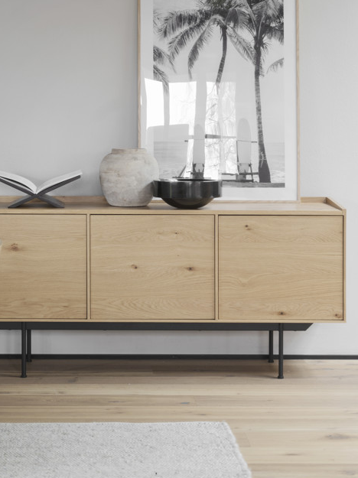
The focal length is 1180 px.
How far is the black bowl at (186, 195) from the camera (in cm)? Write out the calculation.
Endpoints: (153, 193), (221, 193)
Physical size ≈ 28.6 cm
Apparent size = 221 - 153 = 68 px
Distance = focal length · physical size / apparent size = 1180 · 28.6 / 68 = 496.3 cm
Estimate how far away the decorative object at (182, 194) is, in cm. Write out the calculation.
Endpoints: (153, 193), (220, 193)
Physical size ≈ 28.5 cm
Apparent size = 220 - 153 = 67 px
Distance = focal length · physical size / apparent size = 1180 · 28.5 / 67 = 501.9 cm
